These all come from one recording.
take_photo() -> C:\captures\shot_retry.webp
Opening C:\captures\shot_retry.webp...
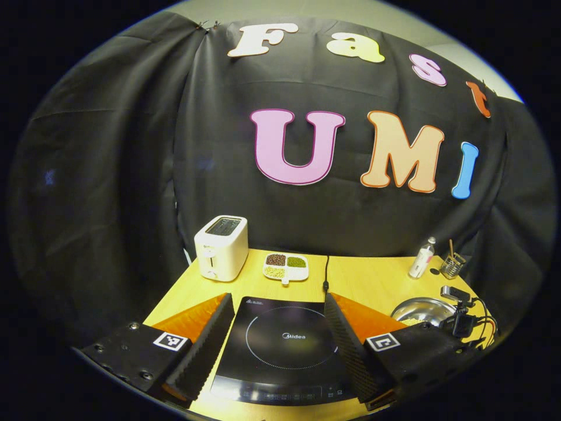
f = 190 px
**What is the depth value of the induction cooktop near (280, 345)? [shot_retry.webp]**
About 10.7 inches

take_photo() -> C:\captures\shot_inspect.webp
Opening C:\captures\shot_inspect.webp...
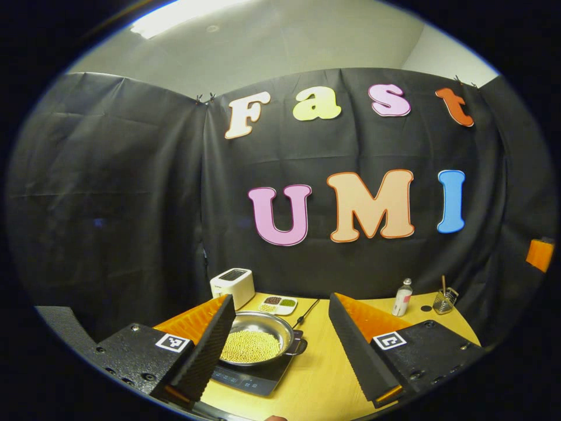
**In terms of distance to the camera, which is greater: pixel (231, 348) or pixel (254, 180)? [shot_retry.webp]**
Pixel (254, 180)

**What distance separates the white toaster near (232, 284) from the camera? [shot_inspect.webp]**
About 26.0 inches

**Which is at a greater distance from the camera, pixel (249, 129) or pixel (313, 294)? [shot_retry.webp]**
Pixel (249, 129)

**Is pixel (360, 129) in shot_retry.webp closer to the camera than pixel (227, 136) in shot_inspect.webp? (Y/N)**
Y

